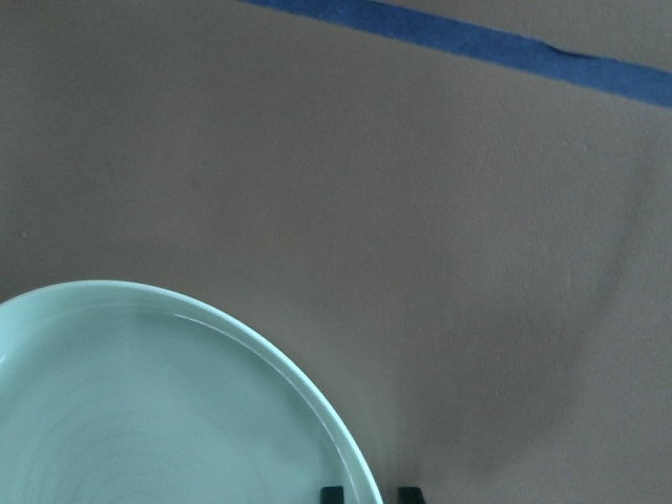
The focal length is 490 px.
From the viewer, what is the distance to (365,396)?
16.3 cm

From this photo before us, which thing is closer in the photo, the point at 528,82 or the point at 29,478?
the point at 528,82

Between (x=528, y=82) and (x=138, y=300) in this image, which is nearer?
(x=528, y=82)

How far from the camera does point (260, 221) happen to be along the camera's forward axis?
169 mm

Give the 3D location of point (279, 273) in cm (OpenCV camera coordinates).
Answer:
(-1.9, 0.7, 16.8)

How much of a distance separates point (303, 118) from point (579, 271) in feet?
0.329

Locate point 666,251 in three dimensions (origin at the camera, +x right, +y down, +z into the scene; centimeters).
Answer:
(9.8, -0.1, 14.3)

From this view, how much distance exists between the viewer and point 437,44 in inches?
6.09

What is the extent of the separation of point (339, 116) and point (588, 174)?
3.13 inches

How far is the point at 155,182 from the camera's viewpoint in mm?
176

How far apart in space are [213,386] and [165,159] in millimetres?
83

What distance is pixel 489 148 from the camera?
0.153 metres

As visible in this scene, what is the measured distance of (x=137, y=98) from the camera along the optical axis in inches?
6.97

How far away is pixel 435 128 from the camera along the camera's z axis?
15.6 centimetres

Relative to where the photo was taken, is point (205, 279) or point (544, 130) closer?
point (544, 130)

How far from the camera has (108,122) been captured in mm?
180

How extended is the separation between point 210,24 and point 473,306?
13.1 cm

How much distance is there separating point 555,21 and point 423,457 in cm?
14.3

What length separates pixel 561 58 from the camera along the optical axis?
5.81 inches

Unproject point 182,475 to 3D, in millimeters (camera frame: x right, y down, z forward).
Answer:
(-54, 77, 170)
